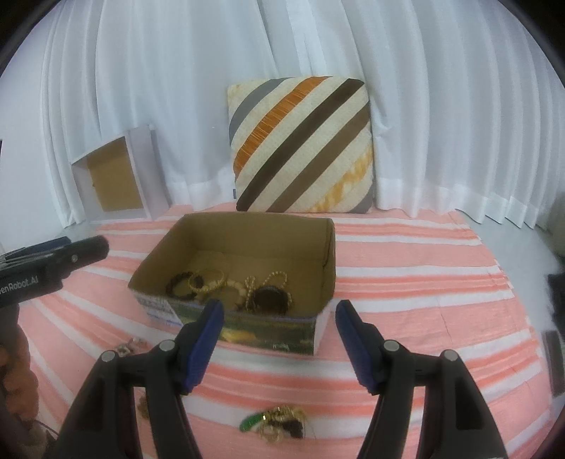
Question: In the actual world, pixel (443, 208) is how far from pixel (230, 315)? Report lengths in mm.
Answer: About 628 millimetres, straight-line.

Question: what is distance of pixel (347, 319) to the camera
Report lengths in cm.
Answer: 9.4 centimetres from the camera.

